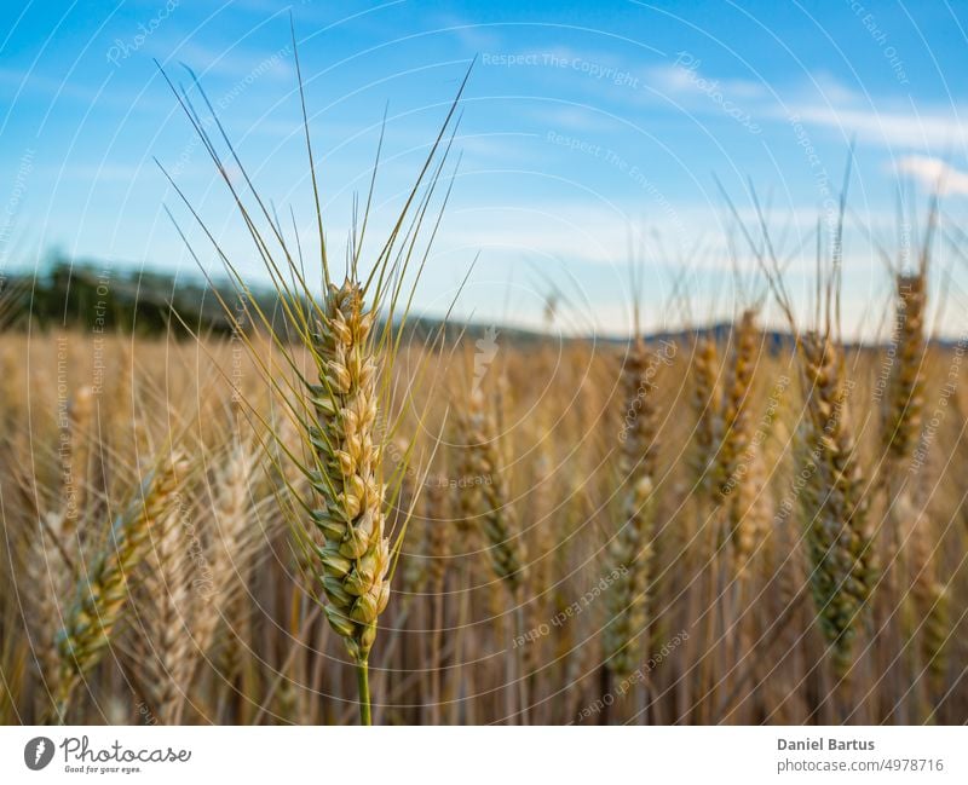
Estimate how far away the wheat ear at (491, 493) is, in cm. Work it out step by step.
Endpoints: (469, 392), (517, 591)
Real size ≈ 8.2 cm
Size in the image = √((517 − 469)² + (591 − 392)²) = 205 px
Focal length ≈ 820 px
Depth = focal length × real size ÷ size in the image = 820 × 8.2 ÷ 205 = 32.8 cm
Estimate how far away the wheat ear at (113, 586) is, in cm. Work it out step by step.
Endpoints: (179, 451), (51, 714)
Real size ≈ 9.3 cm
Size in the image = √((179 − 51)² + (714 − 451)²) = 292 px
Depth = focal length × real size ÷ size in the image = 820 × 9.3 ÷ 292 = 26.1 cm
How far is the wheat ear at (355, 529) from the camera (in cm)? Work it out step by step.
Endpoints: (332, 285), (369, 725)
Real size ≈ 10.4 cm
Size in the image = √((369 − 332)² + (725 − 285)²) = 442 px
Depth = focal length × real size ÷ size in the image = 820 × 10.4 ÷ 442 = 19.3 cm
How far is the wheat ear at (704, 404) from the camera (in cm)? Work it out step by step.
Endpoints: (705, 338), (708, 487)
Real size ≈ 6.2 cm
Size in the image = √((708 − 705)² + (487 − 338)²) = 149 px
Depth = focal length × real size ÷ size in the image = 820 × 6.2 ÷ 149 = 34.1 cm
